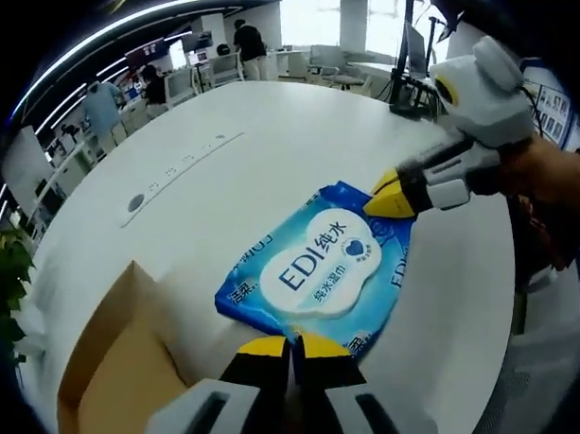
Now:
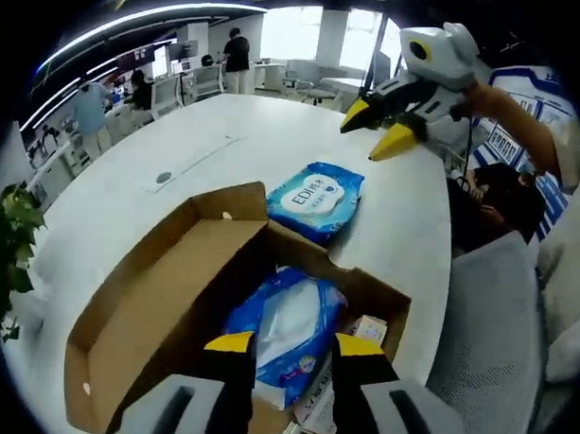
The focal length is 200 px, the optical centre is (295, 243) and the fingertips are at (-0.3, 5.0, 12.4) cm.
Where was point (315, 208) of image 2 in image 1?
[321, 302]
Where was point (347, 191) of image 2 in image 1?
[386, 252]
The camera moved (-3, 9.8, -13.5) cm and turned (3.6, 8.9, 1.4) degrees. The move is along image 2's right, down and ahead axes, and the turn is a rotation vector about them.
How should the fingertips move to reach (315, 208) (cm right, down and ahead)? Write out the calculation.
Same point in image 1: (321, 302)
Lens distortion: small
Without the rotation = (321, 302) rotated by (-3.6, -8.9, -1.4) degrees = (292, 315)
Parallax in y = 315 - 208 = 107 px
Pixels from centre = 315 - 243 = 72 px
Depth = (focal length * move down - pixels from centre * move ahead) / parallax = (200 * 9.8 - 72 * (-13.5)) / 107 = (1960 - (-972)) / 107 = 2932 / 107 = 27.4 cm
Right of the camera = (x - centre x) * depth / focal length = (315 - 295) * 27.4 / 200 = 2.7 cm
Down from the camera = (y - centre y) * depth / focal length = (208 - 243) * 27.4 / 200 = -4.8 cm
Offset = (right, down, depth) - fingertips = (2.7, -4.8, 27.4) - (-0.3, 5.0, 12.4) = (3.0, -9.8, 15.0) cm
Between the fingers? no
